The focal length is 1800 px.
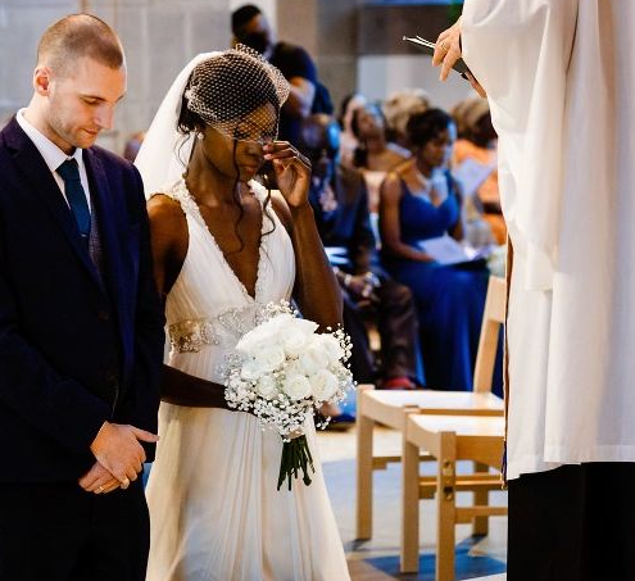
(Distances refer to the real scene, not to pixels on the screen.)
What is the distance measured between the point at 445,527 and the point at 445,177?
16.5 feet

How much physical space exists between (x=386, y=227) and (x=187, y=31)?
1.74 m

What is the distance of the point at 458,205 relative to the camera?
1093cm

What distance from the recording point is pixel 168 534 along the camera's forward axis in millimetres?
4784

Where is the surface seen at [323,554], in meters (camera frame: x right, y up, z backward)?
(0.02, -0.71, -4.85)

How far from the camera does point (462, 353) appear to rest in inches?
416

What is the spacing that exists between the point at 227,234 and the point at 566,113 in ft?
4.87

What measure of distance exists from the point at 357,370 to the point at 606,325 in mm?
6599

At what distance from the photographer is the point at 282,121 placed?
414 inches

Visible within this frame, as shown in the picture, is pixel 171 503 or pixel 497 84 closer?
pixel 497 84

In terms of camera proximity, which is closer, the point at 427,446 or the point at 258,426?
the point at 258,426

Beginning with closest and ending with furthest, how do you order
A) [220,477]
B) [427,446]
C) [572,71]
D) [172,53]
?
[572,71]
[220,477]
[427,446]
[172,53]

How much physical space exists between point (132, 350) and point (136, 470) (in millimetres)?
304

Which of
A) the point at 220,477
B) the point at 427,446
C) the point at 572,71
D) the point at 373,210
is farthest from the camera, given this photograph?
the point at 373,210

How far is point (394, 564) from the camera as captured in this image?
268 inches

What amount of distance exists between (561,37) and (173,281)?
5.30 feet

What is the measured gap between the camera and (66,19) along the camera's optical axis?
4.30 meters

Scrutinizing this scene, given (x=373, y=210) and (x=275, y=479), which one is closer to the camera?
(x=275, y=479)

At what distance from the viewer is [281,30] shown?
16570 mm

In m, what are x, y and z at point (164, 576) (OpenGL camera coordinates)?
(-0.41, -0.76, -4.77)

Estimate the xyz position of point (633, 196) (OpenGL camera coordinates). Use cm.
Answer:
(61, 18, -351)

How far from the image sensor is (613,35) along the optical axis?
11.6 ft

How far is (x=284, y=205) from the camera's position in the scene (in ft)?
16.3
